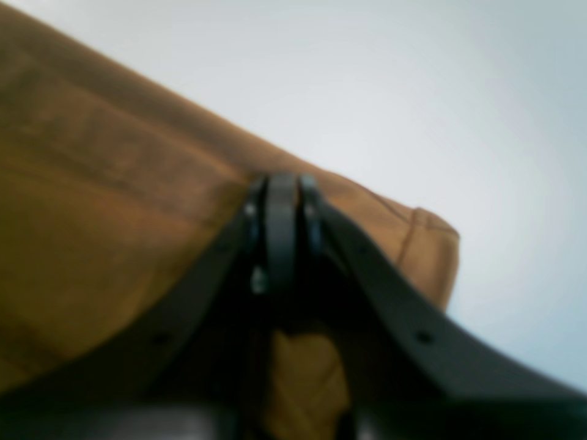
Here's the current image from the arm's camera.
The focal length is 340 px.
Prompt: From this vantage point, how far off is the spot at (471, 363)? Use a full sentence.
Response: Looking through the camera, the spot at (471, 363) is about 5.3 cm away.

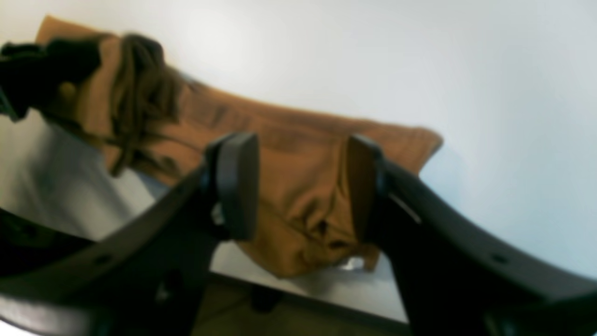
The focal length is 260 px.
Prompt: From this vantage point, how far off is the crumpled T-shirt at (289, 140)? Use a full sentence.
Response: Looking through the camera, the crumpled T-shirt at (289, 140) is about 23.0 cm away.

